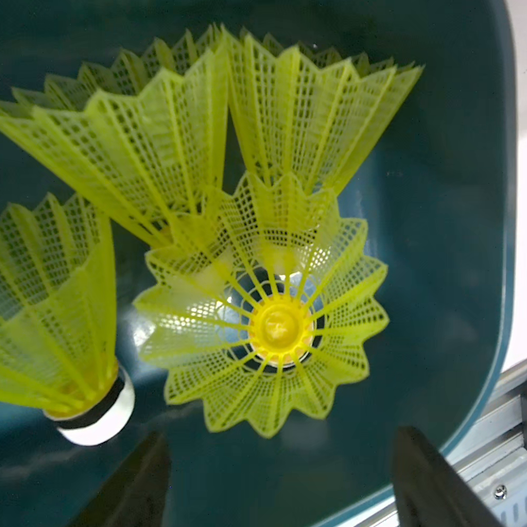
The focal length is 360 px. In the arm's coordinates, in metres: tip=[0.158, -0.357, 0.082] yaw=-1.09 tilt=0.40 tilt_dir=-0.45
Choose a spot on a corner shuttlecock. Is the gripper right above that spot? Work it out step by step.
Corner shuttlecock: pixel (265, 312)
Spot straight below the gripper: (251, 365)
Error right in the picture ≈ 0.007 m
Error up in the picture ≈ 0.018 m
Picture right, in the arm's axes = (cos(yaw), sin(yaw)) = (cos(-1.09), sin(-1.09)) = (0.462, -0.887)
Picture up, in the arm's axes = (-sin(yaw), cos(yaw)) = (0.887, 0.462)
Move = error right × picture right + error up × picture up = 0.007 × (0.462, -0.887) + 0.018 × (0.887, 0.462) = (0.019, 0.002) m
Target = tip + move = (0.158, -0.357) + (0.019, 0.002) = (0.177, -0.355) m
Distance to move = √(0.019² + 0.002²) = 0.019 m
Lined up (within 0.02 m)? 0.019 < 0.02, so yes
